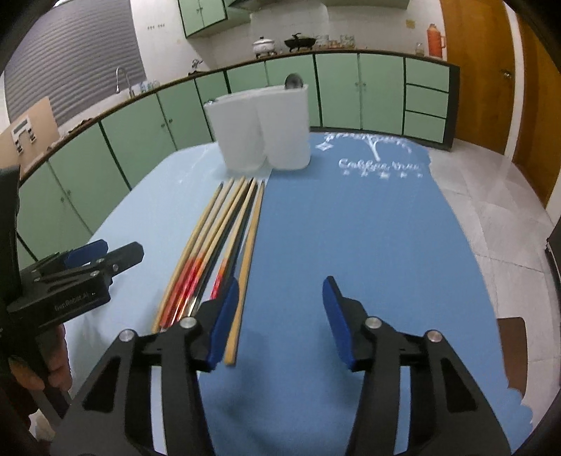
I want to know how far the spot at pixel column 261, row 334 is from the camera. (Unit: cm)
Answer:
~14.9 centimetres.
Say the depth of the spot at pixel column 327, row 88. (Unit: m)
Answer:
~1.500 metres.
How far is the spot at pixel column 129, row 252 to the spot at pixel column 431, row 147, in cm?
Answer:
~203.2 centimetres.
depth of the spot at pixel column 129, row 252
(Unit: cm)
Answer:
~14.5 centimetres.
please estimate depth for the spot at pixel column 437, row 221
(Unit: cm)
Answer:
~20.0 centimetres.
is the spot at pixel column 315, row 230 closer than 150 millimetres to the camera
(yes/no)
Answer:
No.
